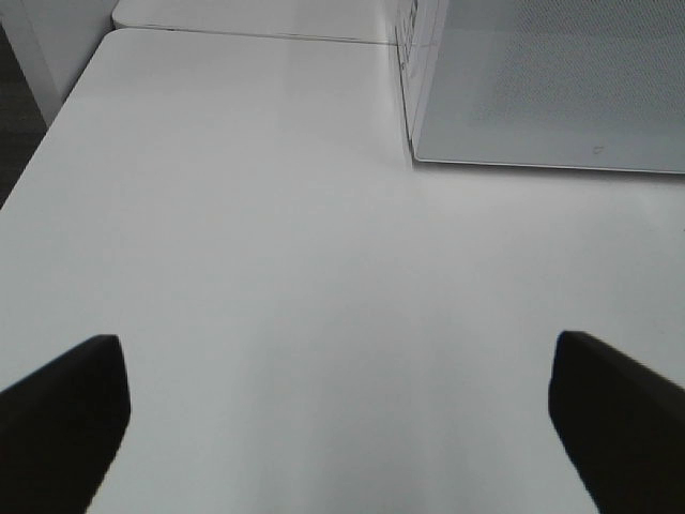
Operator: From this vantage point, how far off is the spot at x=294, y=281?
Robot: 41.2 cm.
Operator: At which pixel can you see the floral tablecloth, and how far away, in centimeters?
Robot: Not in frame.
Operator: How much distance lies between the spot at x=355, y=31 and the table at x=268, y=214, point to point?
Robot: 33.9 cm.
